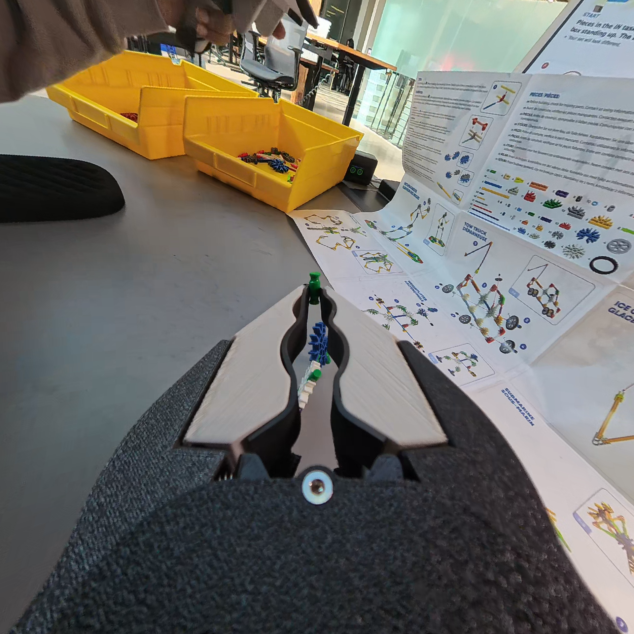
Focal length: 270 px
Which one's nearer, the surface at (267, 116) or the surface at (205, 106)? Reply in plain English.
The surface at (205, 106), I think.
which is deeper the surface at (447, 188) or the surface at (580, 121)
Reply in plain English.
The surface at (447, 188) is the more distant one.
How far is it from the surface at (204, 361) over to the surface at (447, 188)? I need it in inches. Reply in plain English.
That's roughly 16.8 inches.
please estimate depth for the surface at (502, 249)
I need it in inches. Reply in plain English.
The surface at (502, 249) sits about 13.0 inches away.
